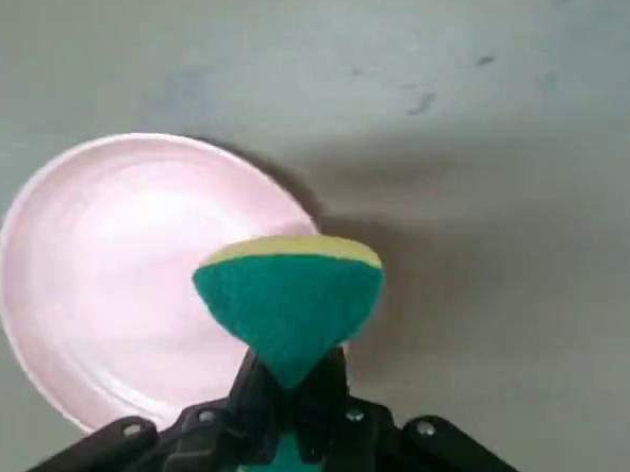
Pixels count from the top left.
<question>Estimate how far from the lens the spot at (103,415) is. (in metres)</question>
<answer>About 0.258 metres from the camera.</answer>
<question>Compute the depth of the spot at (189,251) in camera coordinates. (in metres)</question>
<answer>0.239 metres from the camera.</answer>
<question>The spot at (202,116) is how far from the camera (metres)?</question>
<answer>Somewhere near 0.220 metres.</answer>
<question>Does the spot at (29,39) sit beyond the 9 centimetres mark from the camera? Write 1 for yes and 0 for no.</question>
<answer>1</answer>
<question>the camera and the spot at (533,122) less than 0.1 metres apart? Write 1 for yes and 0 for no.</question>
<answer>0</answer>
